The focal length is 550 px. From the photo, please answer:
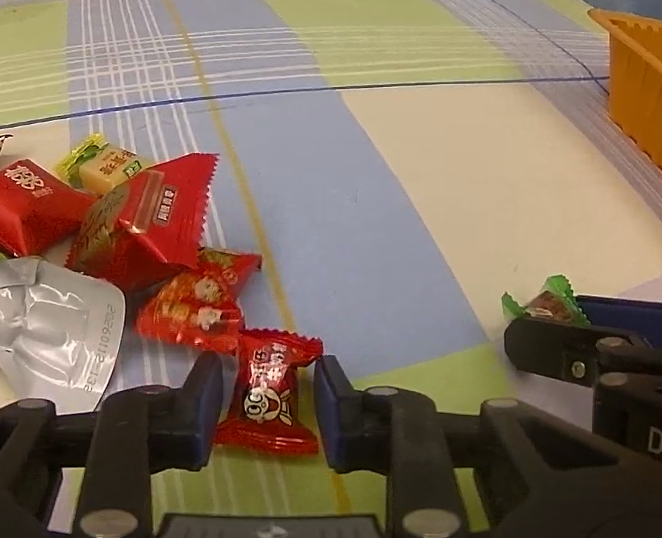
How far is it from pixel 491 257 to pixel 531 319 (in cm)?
5.8

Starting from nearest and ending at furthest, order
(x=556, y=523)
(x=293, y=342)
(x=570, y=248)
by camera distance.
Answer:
1. (x=556, y=523)
2. (x=293, y=342)
3. (x=570, y=248)

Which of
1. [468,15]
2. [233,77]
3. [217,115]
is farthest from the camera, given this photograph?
[468,15]

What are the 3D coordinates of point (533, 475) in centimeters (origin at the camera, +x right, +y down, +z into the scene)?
(3.0, 3.0, 7.2)

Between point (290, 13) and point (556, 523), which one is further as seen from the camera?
point (290, 13)

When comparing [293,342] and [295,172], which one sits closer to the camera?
[293,342]

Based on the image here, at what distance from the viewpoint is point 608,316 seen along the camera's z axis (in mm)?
183

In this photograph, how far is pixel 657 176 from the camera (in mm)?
300

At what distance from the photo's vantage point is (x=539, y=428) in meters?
0.091

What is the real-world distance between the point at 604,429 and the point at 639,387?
1.4cm

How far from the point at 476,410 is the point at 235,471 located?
0.083 metres

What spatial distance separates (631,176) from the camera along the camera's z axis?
296 mm

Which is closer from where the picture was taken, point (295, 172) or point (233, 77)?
point (295, 172)

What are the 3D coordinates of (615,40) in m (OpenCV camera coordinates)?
(0.185, -0.140, 0.295)

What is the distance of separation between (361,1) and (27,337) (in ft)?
1.189

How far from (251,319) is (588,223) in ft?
0.579

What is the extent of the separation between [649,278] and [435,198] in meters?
0.115

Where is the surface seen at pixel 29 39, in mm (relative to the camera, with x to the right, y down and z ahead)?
(-200, -153, 306)

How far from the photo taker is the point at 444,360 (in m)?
0.193

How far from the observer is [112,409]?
8.9cm

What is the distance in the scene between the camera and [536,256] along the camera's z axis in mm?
236

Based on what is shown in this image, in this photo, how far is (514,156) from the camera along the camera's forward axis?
0.287 metres

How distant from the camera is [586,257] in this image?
24.1 centimetres
